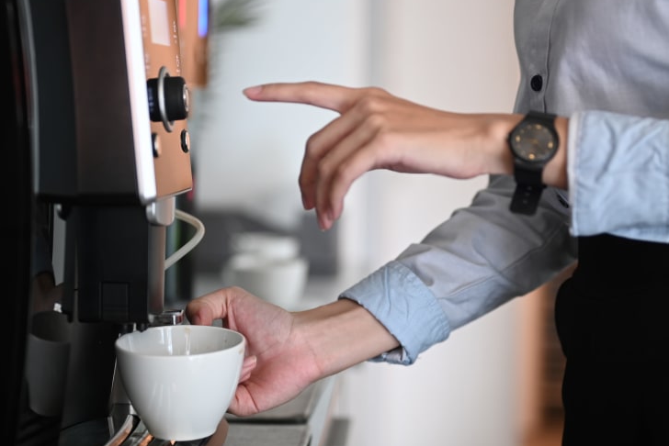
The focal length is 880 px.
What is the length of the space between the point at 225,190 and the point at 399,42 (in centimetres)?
75

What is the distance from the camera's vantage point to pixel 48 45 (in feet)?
1.93

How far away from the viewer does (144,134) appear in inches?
23.7

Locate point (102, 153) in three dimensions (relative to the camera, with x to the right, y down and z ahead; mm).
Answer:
(-161, -48, 605)

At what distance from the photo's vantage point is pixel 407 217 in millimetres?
2866

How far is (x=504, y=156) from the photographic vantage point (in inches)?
25.7

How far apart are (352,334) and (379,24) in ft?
6.81

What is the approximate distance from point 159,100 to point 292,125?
2049 millimetres

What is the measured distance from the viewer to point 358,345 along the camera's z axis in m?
0.86

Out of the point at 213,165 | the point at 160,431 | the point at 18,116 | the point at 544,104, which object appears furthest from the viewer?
the point at 213,165

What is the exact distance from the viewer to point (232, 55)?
2.66 metres

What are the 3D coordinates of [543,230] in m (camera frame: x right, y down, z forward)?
(0.22, 0.01, 0.94)

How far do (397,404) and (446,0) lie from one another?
132cm

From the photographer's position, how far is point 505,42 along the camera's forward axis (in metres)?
2.80

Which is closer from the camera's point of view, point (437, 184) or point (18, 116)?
point (18, 116)

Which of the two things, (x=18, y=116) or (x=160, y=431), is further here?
(x=160, y=431)

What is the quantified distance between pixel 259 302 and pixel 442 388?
2132 mm

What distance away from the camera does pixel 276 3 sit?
8.64 ft

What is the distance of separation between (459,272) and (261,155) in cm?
180

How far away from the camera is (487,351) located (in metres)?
2.87

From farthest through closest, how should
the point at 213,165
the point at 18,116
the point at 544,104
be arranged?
the point at 213,165 > the point at 544,104 > the point at 18,116

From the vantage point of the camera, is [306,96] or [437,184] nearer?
[306,96]

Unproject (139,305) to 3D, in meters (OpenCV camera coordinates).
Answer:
(-0.15, 0.06, 0.68)
